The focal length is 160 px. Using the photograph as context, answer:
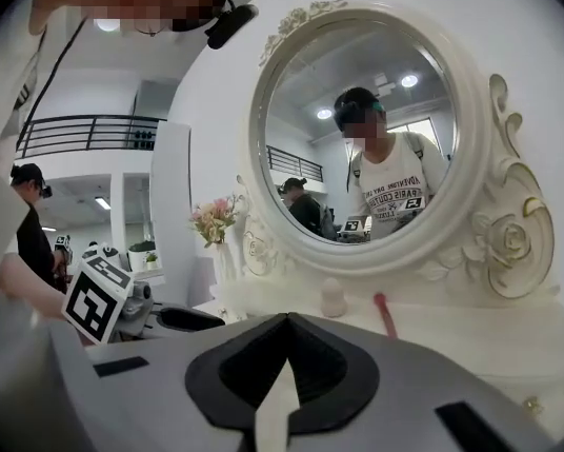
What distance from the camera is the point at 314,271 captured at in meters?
0.32

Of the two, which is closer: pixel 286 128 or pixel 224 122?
pixel 286 128

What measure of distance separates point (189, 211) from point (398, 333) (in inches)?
49.51

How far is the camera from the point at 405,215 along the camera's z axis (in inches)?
8.43

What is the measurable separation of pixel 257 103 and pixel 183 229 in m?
0.94

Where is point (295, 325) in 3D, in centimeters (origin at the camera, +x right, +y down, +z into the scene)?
(0.8, 5.9, 8.5)

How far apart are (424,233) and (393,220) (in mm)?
64

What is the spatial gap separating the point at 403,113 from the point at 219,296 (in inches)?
22.93

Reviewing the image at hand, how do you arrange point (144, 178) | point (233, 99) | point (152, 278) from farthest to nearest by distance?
1. point (144, 178)
2. point (152, 278)
3. point (233, 99)

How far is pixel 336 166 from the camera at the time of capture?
0.31 metres

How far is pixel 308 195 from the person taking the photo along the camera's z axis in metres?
0.35

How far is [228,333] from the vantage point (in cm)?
7.1

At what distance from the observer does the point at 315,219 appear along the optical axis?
34.1cm

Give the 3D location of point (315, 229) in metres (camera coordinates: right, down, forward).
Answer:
(0.072, 0.007, 0.339)

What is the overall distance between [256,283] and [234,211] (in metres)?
0.24

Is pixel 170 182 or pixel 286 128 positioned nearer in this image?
pixel 286 128

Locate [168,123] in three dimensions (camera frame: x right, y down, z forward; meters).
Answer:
(-0.878, -0.800, 0.978)

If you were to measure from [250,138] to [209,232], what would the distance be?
31.1 cm

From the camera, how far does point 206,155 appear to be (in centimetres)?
77.7

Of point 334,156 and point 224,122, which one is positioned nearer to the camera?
point 334,156

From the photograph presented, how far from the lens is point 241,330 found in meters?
0.08

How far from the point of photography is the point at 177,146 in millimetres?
1028

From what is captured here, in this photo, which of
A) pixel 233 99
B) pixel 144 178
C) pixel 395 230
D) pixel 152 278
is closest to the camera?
pixel 395 230
